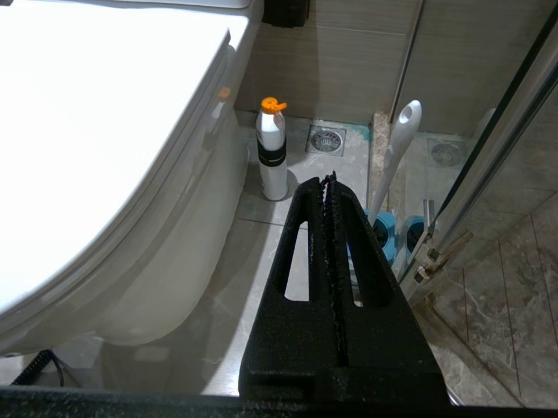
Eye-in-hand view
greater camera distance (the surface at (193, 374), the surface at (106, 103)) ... the surface at (193, 374)
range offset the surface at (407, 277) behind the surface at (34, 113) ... 9.1 centimetres
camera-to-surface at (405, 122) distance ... 41.5 centimetres
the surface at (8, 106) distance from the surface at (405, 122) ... 46.1 centimetres
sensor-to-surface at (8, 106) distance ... 44.0 centimetres
